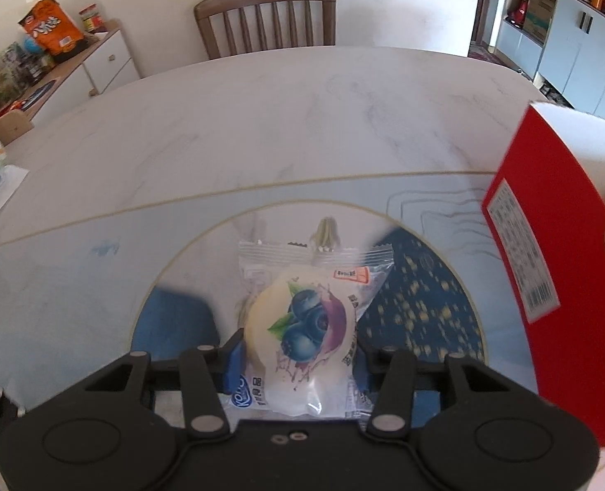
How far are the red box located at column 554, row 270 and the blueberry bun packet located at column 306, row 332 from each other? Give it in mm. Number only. 158
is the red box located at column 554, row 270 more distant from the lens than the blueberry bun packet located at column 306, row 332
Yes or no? yes
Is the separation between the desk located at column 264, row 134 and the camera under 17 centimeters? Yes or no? no
